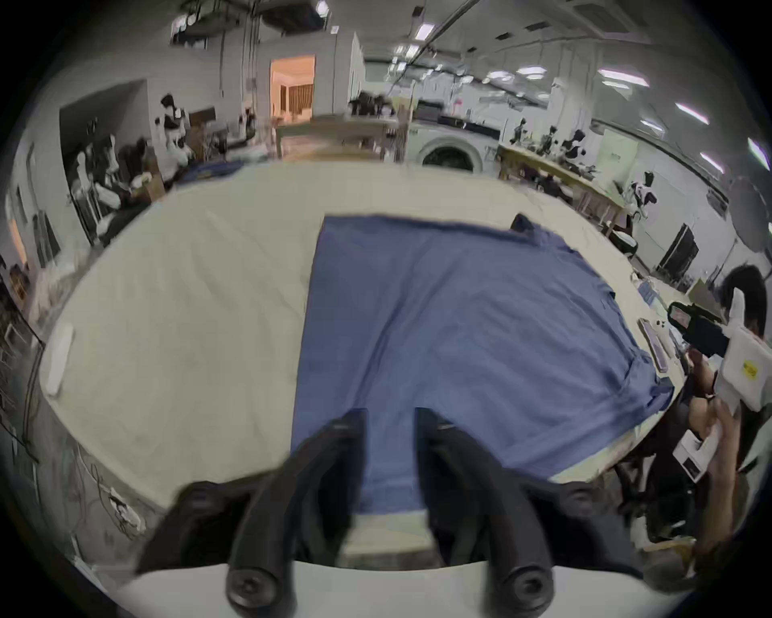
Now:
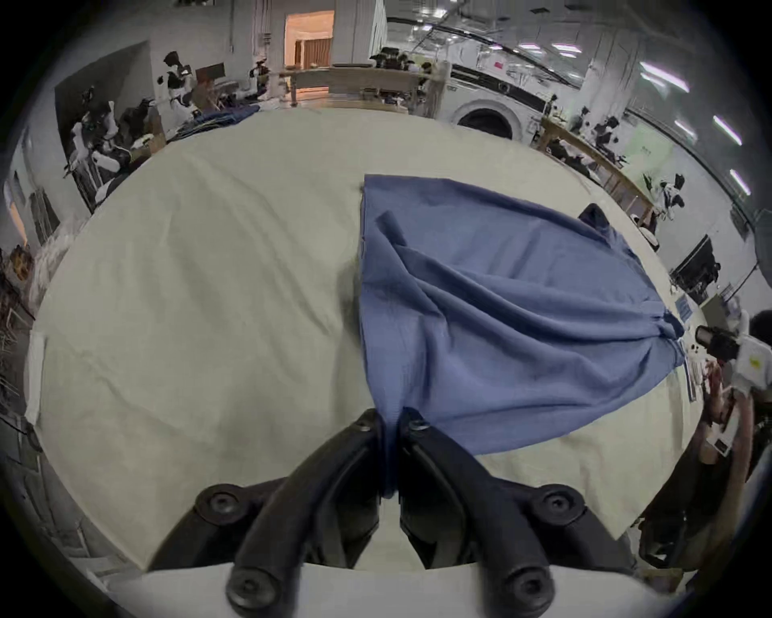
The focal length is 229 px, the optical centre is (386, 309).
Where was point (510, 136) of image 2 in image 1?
[471, 167]
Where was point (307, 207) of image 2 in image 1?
[287, 242]
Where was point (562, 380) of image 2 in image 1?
[463, 337]
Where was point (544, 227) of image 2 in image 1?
[465, 238]
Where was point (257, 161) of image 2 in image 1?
[251, 210]
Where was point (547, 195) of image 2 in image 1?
[483, 214]
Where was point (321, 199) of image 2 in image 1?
[296, 236]
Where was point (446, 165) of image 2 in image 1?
[392, 203]
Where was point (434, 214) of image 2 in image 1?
[372, 240]
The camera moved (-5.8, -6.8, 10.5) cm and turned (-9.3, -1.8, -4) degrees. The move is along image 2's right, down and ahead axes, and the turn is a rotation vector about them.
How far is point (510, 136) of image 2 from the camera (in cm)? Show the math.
Same point in image 1: (471, 167)
Lens distortion: too large to triangulate
Estimated depth ≈ 95.4 cm
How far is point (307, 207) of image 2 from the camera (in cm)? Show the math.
Same point in image 1: (287, 242)
Lens distortion: too large to triangulate
Estimated depth ≈ 23.0 cm
